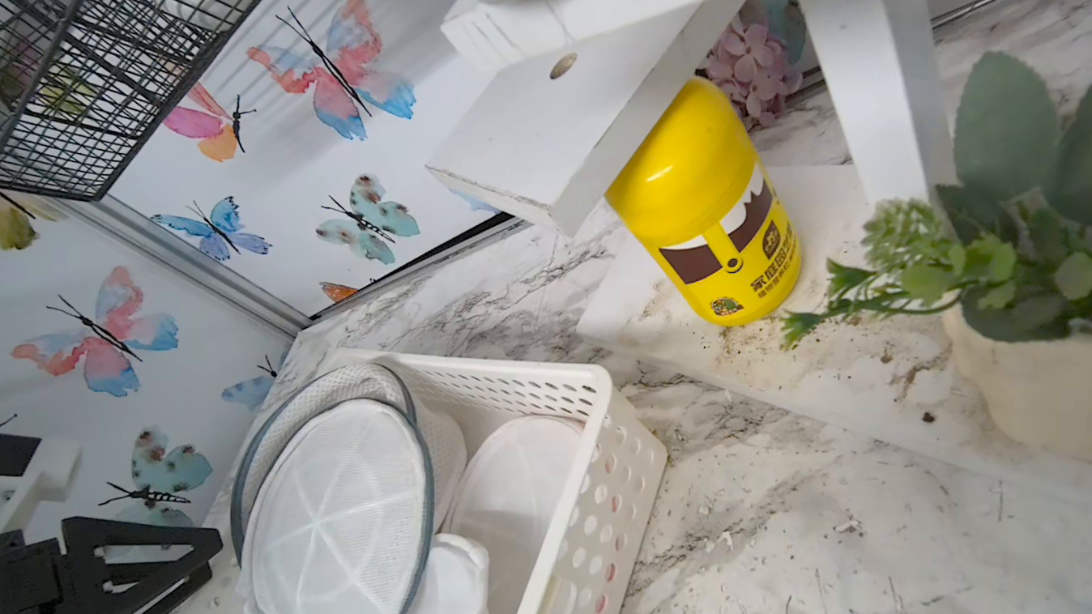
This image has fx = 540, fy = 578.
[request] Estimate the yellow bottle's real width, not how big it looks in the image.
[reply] 64 millimetres
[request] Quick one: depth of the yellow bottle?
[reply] 242 millimetres
